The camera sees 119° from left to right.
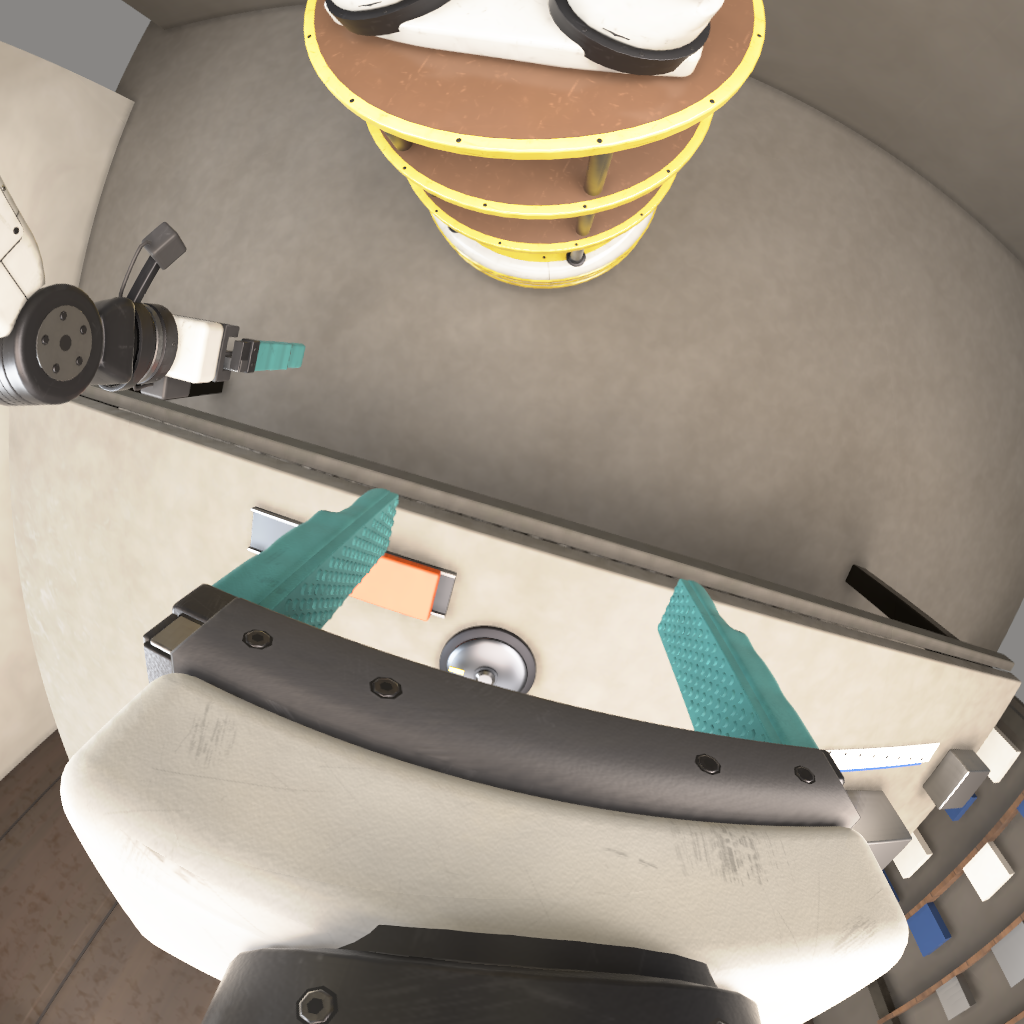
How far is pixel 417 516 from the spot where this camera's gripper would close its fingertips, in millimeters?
485

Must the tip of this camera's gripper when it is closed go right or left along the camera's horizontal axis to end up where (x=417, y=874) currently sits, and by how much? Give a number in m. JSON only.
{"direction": "left", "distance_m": 0.017}

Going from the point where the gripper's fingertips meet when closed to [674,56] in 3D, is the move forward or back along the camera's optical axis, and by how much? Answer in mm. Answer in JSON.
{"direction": "forward", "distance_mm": 134}

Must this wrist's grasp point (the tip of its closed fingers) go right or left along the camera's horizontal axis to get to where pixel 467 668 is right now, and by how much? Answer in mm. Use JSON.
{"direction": "left", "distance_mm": 72}

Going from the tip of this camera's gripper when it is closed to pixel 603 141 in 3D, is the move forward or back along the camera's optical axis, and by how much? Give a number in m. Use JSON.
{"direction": "forward", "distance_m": 0.217}

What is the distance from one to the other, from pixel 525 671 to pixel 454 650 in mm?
106

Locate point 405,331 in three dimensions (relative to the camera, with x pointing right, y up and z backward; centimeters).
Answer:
(-30.5, 51.7, -132.6)

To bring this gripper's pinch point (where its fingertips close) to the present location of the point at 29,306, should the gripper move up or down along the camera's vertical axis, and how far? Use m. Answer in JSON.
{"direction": "up", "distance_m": 0.131}

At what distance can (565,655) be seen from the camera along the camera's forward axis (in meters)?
0.69

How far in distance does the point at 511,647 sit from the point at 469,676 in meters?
0.08

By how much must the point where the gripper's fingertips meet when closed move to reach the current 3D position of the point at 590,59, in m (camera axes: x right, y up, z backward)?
(0.071, 0.477, -0.160)

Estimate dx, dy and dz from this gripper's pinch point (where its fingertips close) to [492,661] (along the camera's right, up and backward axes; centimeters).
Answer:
(-3.6, -19.2, -49.2)

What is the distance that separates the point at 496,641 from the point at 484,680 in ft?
0.20

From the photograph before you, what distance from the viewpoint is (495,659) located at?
2.215ft

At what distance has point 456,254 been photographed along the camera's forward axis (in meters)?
1.25

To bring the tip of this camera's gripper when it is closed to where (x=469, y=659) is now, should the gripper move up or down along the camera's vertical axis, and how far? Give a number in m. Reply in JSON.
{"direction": "down", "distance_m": 0.190}

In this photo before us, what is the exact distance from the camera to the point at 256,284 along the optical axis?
1.30 meters

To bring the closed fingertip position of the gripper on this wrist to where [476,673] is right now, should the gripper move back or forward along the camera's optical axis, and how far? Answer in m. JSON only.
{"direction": "forward", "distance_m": 0.495}

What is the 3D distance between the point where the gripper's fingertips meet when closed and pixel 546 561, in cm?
47.3

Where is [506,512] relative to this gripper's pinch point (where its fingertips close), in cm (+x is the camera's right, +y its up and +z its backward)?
(-1.6, 1.9, -50.7)
